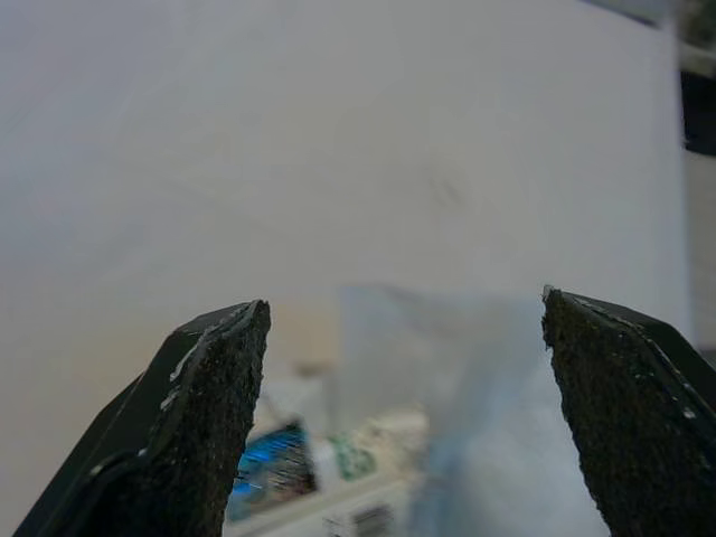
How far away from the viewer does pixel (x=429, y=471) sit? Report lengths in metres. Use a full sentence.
Relative to the camera, pixel (x=429, y=471) sits at a depth of 0.13 metres.
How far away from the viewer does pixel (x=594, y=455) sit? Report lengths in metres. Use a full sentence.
Relative to the camera, pixel (x=594, y=455) sits at a depth of 0.08 metres.
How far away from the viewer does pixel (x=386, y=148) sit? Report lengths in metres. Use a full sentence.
Relative to the camera, pixel (x=386, y=148) sits at a depth of 0.22 metres.
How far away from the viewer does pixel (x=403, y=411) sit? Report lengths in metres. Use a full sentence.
Relative to the camera, pixel (x=403, y=411) sits at a depth of 0.14 metres.
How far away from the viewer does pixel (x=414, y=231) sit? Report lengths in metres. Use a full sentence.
Relative to the camera, pixel (x=414, y=231) sits at a depth of 0.19 metres.
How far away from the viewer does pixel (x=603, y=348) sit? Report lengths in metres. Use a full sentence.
Relative to the camera, pixel (x=603, y=348) sits at a depth of 0.08 metres.
